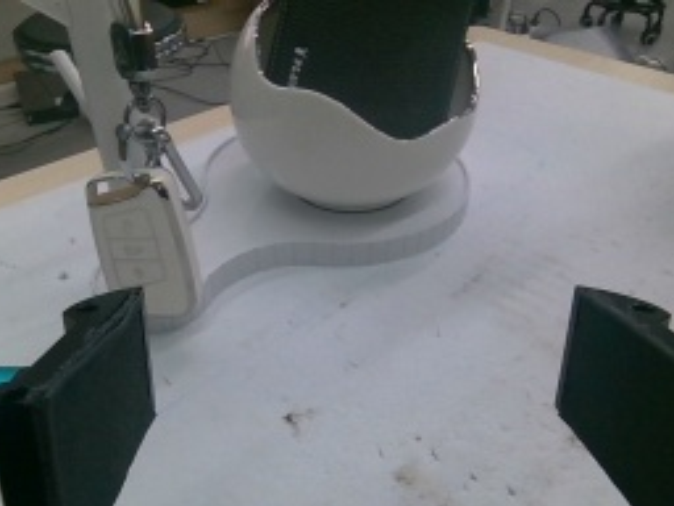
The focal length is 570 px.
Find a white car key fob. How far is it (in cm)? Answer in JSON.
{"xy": [140, 222], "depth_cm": 24.1}
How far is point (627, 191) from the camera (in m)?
0.382
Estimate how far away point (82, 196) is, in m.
0.375
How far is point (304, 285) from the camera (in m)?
0.304
